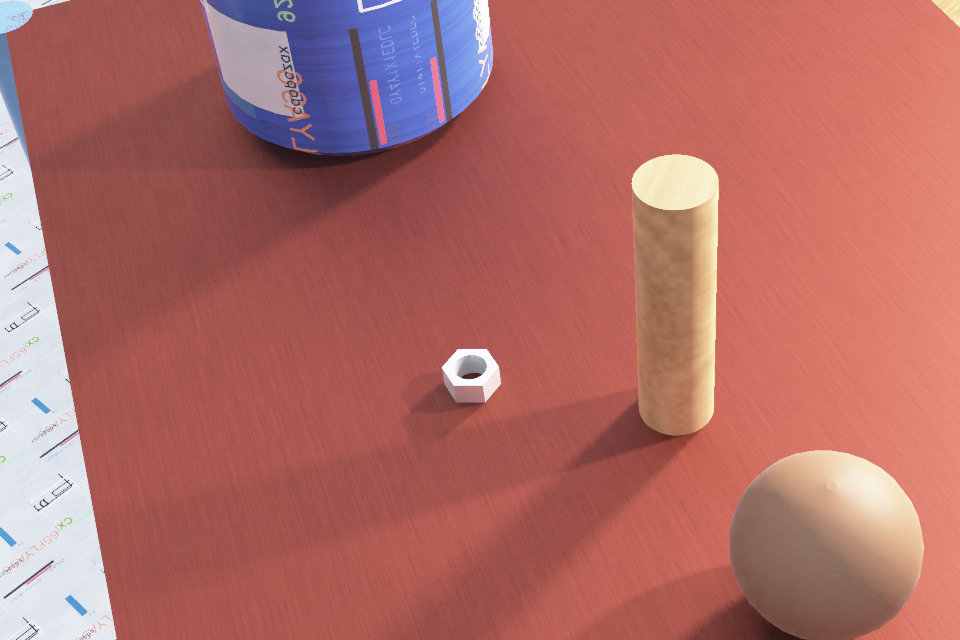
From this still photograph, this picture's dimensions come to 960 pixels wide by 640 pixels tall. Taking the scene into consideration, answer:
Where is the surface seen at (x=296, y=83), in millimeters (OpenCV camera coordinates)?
(-54, -69, 439)

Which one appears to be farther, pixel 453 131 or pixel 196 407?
pixel 453 131

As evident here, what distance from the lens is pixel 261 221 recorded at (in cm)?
44.5

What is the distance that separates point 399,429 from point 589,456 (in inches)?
1.95

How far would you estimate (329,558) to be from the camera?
1.165 ft

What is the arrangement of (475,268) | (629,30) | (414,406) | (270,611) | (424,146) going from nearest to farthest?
(270,611) → (414,406) → (475,268) → (424,146) → (629,30)

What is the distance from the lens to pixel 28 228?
271.0cm

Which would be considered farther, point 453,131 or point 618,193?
point 453,131

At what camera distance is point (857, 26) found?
48.6 cm

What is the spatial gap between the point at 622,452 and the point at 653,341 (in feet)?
0.11

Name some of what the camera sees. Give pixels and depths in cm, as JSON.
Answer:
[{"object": "ball", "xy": [826, 546], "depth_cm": 30.0}, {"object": "nut", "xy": [471, 365], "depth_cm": 39.1}]

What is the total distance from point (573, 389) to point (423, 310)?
0.169ft

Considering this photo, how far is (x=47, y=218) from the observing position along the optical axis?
0.46 metres

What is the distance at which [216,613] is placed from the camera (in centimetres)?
34.7

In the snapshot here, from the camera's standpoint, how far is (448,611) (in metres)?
0.34

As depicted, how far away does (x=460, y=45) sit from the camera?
0.45 meters

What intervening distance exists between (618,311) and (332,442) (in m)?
0.09

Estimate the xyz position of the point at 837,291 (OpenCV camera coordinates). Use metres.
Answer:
(0.096, -0.008, 0.401)
